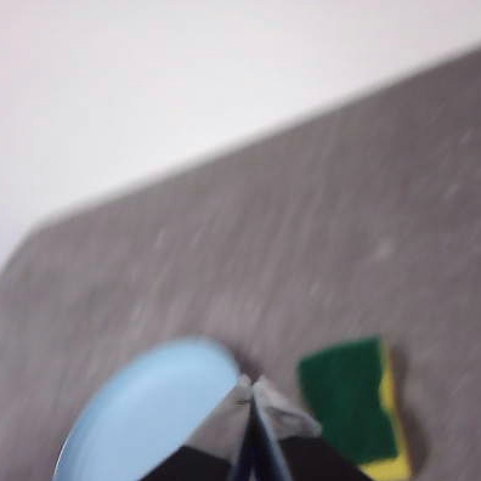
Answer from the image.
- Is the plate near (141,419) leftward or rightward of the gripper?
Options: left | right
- left
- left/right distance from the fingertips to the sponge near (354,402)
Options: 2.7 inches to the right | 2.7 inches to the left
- 2.7 inches to the right
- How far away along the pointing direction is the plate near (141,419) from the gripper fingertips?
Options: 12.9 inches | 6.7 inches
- 12.9 inches
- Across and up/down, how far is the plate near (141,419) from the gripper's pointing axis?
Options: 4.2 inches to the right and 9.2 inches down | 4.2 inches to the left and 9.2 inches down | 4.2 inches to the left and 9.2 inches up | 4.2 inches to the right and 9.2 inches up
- 4.2 inches to the left and 9.2 inches down
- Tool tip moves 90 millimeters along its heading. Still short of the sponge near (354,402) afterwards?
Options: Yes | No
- Yes
